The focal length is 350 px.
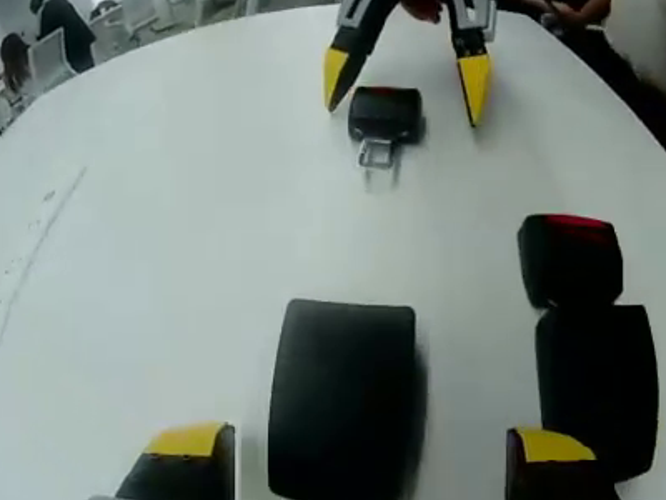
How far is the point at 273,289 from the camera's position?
0.174 metres

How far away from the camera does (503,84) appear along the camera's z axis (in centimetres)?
29.2

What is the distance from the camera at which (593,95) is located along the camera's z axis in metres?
0.282

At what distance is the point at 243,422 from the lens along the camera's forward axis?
5.24 inches

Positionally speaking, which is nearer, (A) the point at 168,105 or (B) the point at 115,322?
(B) the point at 115,322

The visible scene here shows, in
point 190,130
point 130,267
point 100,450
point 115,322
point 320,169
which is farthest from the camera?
point 190,130

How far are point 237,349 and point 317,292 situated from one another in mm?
47

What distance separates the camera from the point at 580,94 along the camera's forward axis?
28.2cm

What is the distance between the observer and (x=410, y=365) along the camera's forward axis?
11.5 cm

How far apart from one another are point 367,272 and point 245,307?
6.2 cm

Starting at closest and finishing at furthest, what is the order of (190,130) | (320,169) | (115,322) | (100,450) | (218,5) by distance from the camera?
(100,450)
(115,322)
(320,169)
(190,130)
(218,5)

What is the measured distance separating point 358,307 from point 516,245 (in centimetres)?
10.2

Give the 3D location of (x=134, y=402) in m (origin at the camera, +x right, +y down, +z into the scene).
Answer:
(-0.098, 0.072, 0.141)

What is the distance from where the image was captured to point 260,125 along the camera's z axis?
0.895ft

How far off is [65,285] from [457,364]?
9.69 inches

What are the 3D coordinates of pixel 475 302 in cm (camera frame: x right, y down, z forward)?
(6.7, 2.5, 15.6)

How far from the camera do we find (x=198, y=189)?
0.759 feet

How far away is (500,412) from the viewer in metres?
0.122

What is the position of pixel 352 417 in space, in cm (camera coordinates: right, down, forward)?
(0.6, 5.4, 10.6)

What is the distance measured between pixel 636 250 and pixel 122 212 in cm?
35.3

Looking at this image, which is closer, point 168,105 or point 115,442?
point 115,442

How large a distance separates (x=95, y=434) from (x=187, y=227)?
134mm

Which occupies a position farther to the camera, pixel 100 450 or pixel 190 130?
pixel 190 130
